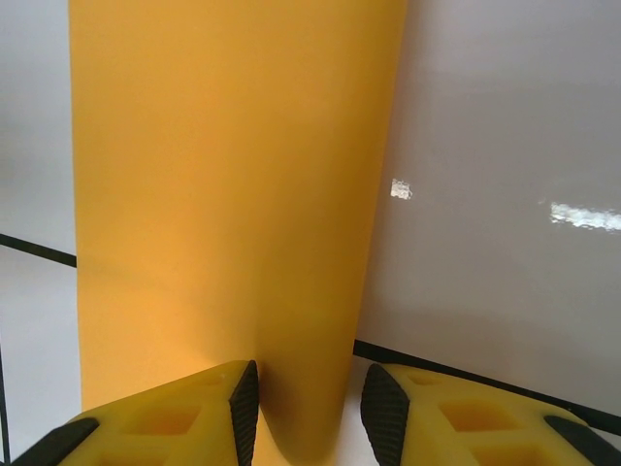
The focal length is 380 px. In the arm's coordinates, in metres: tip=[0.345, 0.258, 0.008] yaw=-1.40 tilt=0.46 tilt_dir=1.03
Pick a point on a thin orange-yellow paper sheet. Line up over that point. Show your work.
Thin orange-yellow paper sheet: pixel (231, 116)
Where the gripper would land: (318, 378)
Offset right in the picture ≈ -0.018 m
Offset up in the picture ≈ 0.062 m
Picture right, in the arm's axes = (cos(yaw), sin(yaw)) = (cos(-1.40), sin(-1.40)) = (0.170, -0.985)
Picture up, in the arm's axes = (-sin(yaw), cos(yaw)) = (0.985, 0.170)
Move = offset right × picture right + offset up × picture up = -0.018 × (0.170, -0.985) + 0.062 × (0.985, 0.170) = (0.058, 0.028) m
Goal = tip + move = (0.345, 0.258) + (0.058, 0.028) = (0.403, 0.286) m
Distance to move = √(0.058² + 0.028²) = 0.064 m
Already lined up (within 0.02 m)? 0.064 ≥ 0.02, so no
